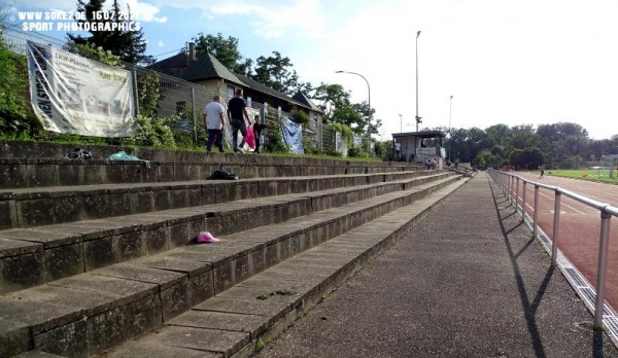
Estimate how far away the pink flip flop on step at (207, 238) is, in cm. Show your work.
Edges: (195, 241), (219, 239)
Real span ≈ 24.8 cm
Span in the image = √((219 − 195)² + (241 − 239)²) = 24 px
Focal length ≈ 390 px
Depth = focal length × real span / span in the image = 390 × 24.8 / 24 = 403.0 cm
